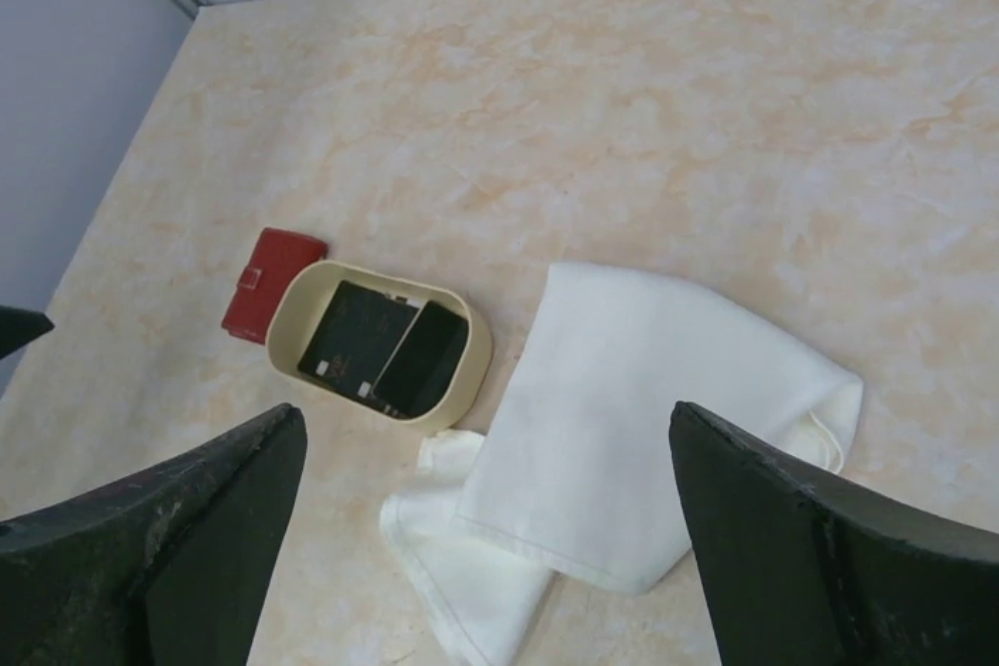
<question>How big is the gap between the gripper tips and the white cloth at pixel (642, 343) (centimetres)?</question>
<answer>25.3</answer>
